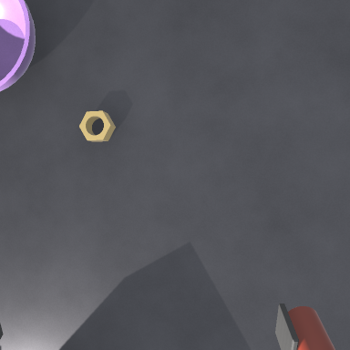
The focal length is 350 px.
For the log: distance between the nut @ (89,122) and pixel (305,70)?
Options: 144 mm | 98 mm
144 mm
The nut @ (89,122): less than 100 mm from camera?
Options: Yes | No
No
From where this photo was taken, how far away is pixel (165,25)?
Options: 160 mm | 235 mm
235 mm
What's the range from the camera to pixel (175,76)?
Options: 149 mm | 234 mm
234 mm
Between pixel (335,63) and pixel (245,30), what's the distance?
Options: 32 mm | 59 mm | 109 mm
59 mm
